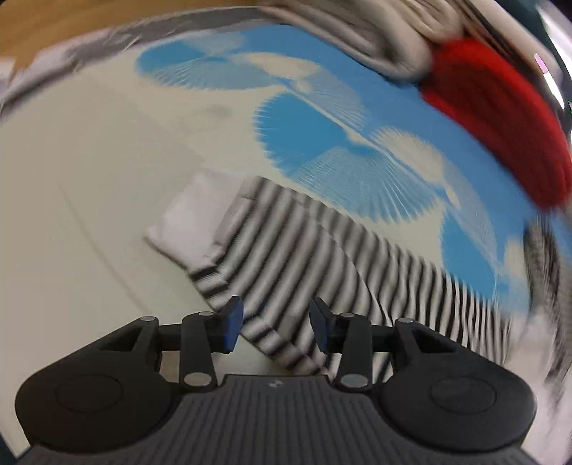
* **measured distance the striped sleeve near 322,258 to pixel 168,233 (mm):** 139
* **dist pixel 212,30 to pixel 239,170 (mm):** 491
* **depth gap pixel 212,30 vs pixel 141,238 (mm):** 275
